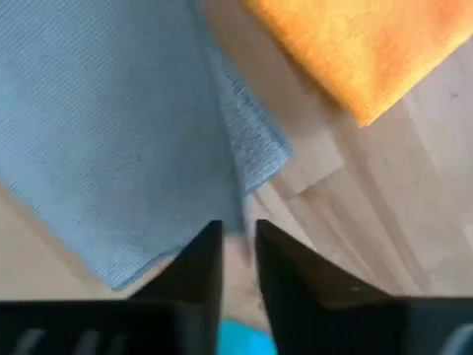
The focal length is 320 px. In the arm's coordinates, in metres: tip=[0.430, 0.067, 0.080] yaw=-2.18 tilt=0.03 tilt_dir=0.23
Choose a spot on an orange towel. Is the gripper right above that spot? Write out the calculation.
Orange towel: at (369, 44)
Going straight down, the gripper lands at: (232, 166)
Offset right in the image: about 0.064 m
Offset up in the image: about 0.064 m
Image right, in the arm's axes = (cos(yaw), sin(yaw)) = (cos(-2.18), sin(-2.18)) = (-0.572, -0.820)
Image up, in the arm's axes = (-sin(yaw), cos(yaw)) = (0.820, -0.572)
Move = offset right * image right + offset up * image up = 0.064 * (-0.572, -0.820) + 0.064 * (0.820, -0.572) = (0.016, -0.089) m
Goal = tip + move = (0.430, 0.067) + (0.016, -0.089) = (0.446, -0.022) m
Length of the move = sqrt(0.016^2 + (-0.089)^2) = 0.090 m
Lined up (within 0.02 m)? 0.090 >= 0.02, so no
